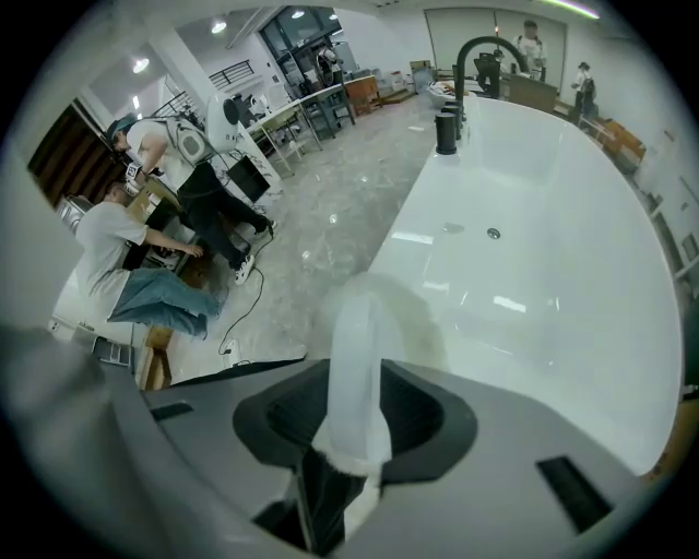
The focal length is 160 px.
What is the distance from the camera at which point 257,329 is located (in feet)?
3.139

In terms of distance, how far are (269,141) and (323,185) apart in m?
1.393

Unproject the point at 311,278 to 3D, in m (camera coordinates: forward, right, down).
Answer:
(0.978, -0.250, -0.021)

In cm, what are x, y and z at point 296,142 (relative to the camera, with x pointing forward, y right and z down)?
(185.4, -80.0, -197.9)

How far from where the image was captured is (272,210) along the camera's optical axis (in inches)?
61.91

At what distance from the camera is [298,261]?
1.082m

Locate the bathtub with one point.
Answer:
[525,273]

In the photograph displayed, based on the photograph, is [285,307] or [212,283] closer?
[285,307]

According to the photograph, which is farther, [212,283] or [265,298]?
[212,283]

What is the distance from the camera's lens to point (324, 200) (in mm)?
1316

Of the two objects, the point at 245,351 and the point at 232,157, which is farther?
the point at 232,157

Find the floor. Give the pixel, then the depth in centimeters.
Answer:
(327, 217), 119.1 centimeters

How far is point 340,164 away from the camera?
61.95 inches

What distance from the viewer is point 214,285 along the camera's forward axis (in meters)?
1.369

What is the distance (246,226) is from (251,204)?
1.001 ft

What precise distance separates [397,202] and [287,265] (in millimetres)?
866

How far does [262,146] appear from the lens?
5.693 feet

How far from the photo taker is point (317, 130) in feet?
6.767

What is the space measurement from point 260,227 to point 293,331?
3.157 ft
